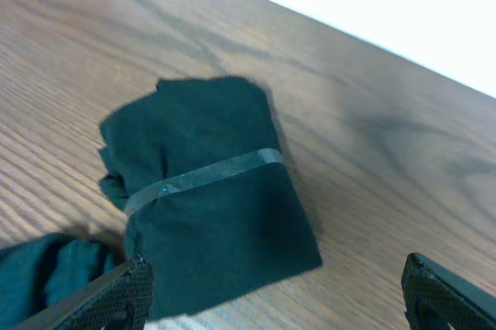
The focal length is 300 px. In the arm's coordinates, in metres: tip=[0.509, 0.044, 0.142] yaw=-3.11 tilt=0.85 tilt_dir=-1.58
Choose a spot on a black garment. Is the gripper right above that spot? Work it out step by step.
Black garment: pixel (220, 235)
Going straight down, the gripper lands at: (261, 280)
Gap right in the picture ≈ -0.029 m
Gap up in the picture ≈ 0.029 m
Picture right, in the arm's axes = (cos(yaw), sin(yaw)) = (cos(-3.11), sin(-3.11)) = (-1.000, -0.032)
Picture up, in the arm's axes = (-sin(yaw), cos(yaw)) = (0.032, -1.000)
Move = gap right * picture right + gap up * picture up = -0.029 * (-1.000, -0.032) + 0.029 * (0.032, -1.000) = (0.030, -0.028) m
New position = tip + move = (0.509, 0.044) + (0.030, -0.028) = (0.539, 0.016) m
Length of the move = sqrt(0.030^2 + (-0.028)^2) = 0.041 m
Lined up (within 0.02 m)? 0.041 >= 0.02, so no
